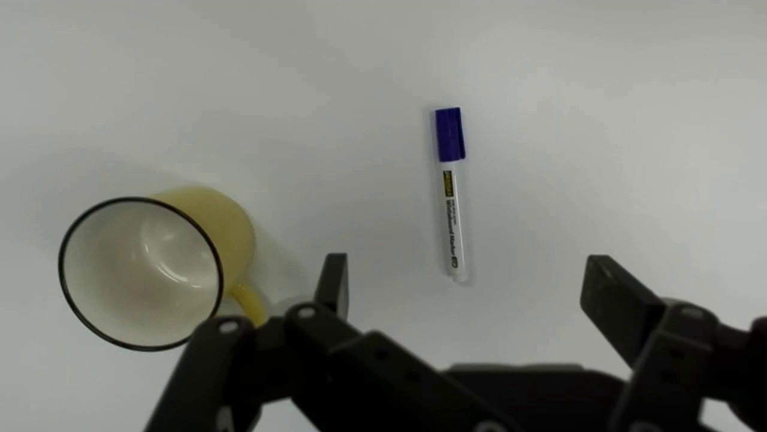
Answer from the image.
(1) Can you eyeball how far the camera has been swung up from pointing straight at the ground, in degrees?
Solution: 14 deg
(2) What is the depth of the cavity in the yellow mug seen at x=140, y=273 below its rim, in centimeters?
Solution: 8 centimetres
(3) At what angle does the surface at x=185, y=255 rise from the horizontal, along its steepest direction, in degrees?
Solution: 2 deg
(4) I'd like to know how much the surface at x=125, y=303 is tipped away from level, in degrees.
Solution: 88 deg
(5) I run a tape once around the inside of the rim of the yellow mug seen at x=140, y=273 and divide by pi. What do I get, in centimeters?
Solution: 9 centimetres
